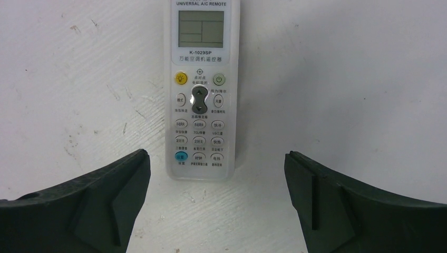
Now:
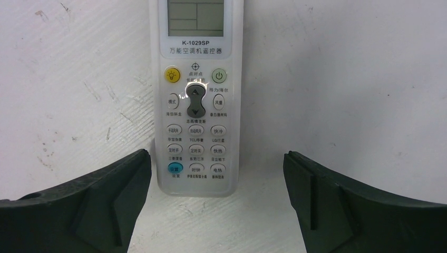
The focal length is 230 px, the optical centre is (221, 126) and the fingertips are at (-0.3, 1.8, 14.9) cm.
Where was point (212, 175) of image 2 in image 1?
[212, 163]
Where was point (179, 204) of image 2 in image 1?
[183, 192]
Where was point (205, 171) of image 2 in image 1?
[206, 159]
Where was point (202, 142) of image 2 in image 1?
[204, 134]
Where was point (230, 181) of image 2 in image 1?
[227, 168]
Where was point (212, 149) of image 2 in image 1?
[212, 140]
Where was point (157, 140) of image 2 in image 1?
[166, 133]
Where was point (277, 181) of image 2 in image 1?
[270, 171]
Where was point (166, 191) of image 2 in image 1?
[172, 177]
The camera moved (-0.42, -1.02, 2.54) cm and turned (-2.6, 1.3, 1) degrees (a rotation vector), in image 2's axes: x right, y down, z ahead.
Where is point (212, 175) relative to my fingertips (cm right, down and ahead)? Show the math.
Same point in image 1: (212, 163)
Lens distortion: small
With the camera's turn undone = (212, 163) rotated by (2.6, -1.3, -1) degrees = (207, 153)
Shift in y = 153 - 175 = -22 px
Pixels from centre = 153 - 126 = 27 px
Depth = (focal length * move down - pixels from centre * move ahead) / shift = (230 * (-1.02) - 27 * 2.54) / (-22) = (-234.6 - 68.58) / (-22) = -303.18 / (-22) = 13.8 cm
Right of the camera = (x - centre x) * depth / focal length = (212 - 221) * 13.8 / 230 = -0.5 cm
Down from the camera = (y - centre y) * depth / focal length = (175 - 126) * 13.8 / 230 = 2.9 cm
Offset = (right, down, depth) - fingertips = (-0.5, 2.9, 13.8) - (-0.3, 1.8, 14.9) = (-0.2, 1.1, -1.1) cm
Would closing now pinch that exact spot? yes
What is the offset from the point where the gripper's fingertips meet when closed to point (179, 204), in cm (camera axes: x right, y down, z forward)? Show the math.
Same point in image 1: (183, 192)
Lens distortion: small
With the camera's turn undone = (183, 192) rotated by (2.6, -1.3, -1) degrees = (179, 182)
Shift in y = 182 - 204 = -22 px
Pixels from centre = 182 - 126 = 56 px
Depth = (focal length * move down - pixels from centre * move ahead) / shift = (230 * (-1.02) - 56 * 2.54) / (-22) = (-234.6 - 142.24) / (-22) = -376.84 / (-22) = 17.1 cm
Right of the camera = (x - centre x) * depth / focal length = (179 - 221) * 17.1 / 230 = -3.1 cm
Down from the camera = (y - centre y) * depth / focal length = (204 - 126) * 17.1 / 230 = 5.8 cm
Offset = (right, down, depth) - fingertips = (-3.1, 5.8, 17.1) - (-0.3, 1.8, 14.9) = (-2.8, 4.0, 2.2) cm
Would closing now pinch that exact spot? no
